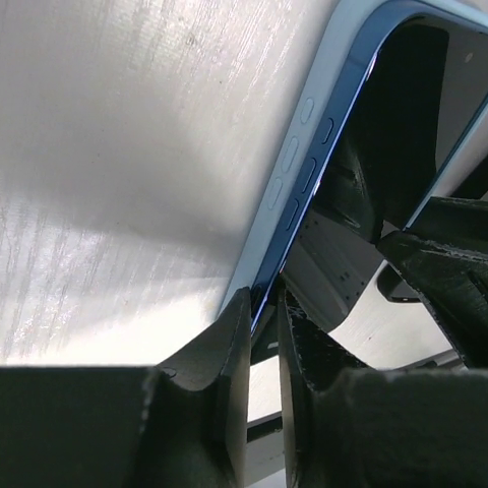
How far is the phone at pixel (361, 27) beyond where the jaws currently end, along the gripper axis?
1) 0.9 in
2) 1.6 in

1)

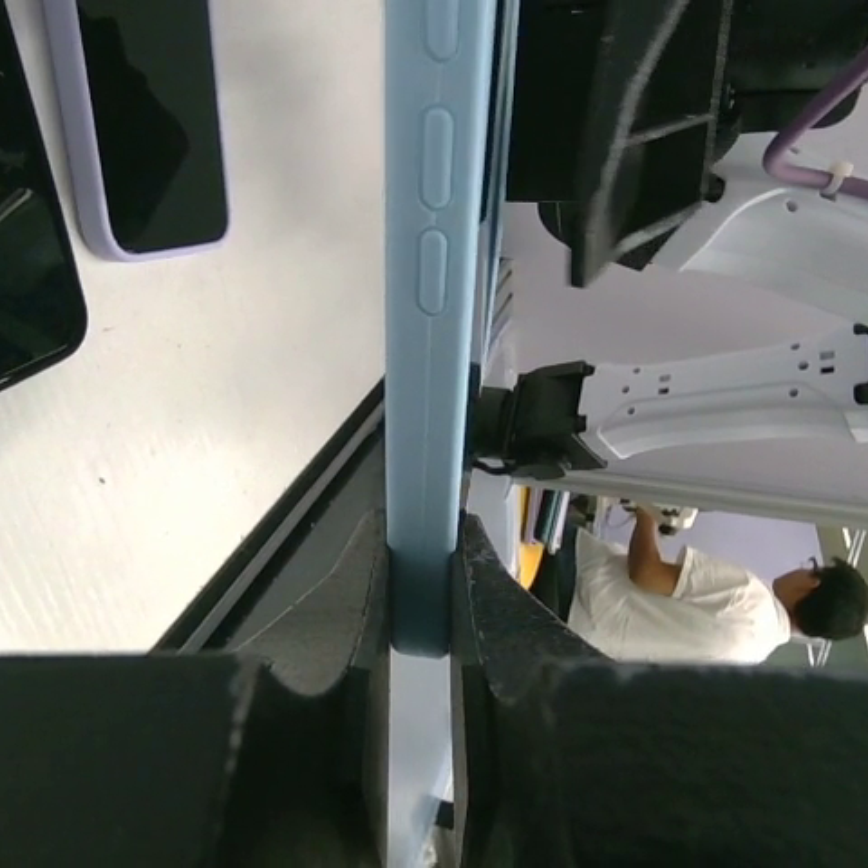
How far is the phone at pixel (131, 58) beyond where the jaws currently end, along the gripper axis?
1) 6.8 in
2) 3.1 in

1)

